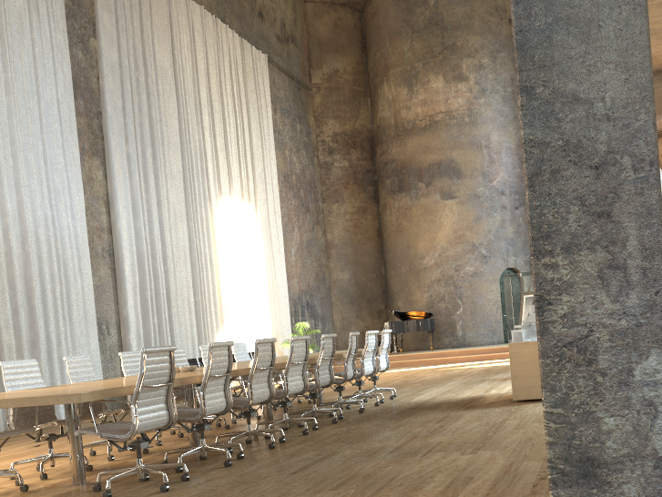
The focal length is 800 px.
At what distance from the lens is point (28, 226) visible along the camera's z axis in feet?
40.8

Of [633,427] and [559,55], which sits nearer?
[633,427]

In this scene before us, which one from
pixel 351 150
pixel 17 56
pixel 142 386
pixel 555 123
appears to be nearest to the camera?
pixel 555 123

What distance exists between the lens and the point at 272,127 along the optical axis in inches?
880

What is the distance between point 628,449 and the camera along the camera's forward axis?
266cm

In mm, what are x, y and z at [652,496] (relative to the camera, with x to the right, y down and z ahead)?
(1104, 844, 2617)

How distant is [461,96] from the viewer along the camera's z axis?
24.6 m

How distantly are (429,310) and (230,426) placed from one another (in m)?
15.3

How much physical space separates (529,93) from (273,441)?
5066 millimetres

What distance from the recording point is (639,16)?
2774mm

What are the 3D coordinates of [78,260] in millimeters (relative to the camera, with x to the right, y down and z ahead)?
(-4139, 223, 13446)

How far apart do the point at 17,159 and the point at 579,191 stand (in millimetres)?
11113

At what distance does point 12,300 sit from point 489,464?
28.5 ft

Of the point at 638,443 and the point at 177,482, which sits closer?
the point at 638,443

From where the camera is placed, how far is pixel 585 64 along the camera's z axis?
9.25ft

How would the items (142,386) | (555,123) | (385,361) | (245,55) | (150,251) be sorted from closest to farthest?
(555,123)
(142,386)
(385,361)
(150,251)
(245,55)

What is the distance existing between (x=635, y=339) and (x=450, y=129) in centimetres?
2236

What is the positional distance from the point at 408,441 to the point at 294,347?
71.3 inches

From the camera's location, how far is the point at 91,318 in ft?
44.4

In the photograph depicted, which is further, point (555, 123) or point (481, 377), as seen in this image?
point (481, 377)

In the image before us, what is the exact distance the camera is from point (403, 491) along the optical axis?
15.5 ft

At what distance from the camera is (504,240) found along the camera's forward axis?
24.3 m

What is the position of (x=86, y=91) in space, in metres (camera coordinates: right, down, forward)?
(-4.26, -2.68, 14.70)
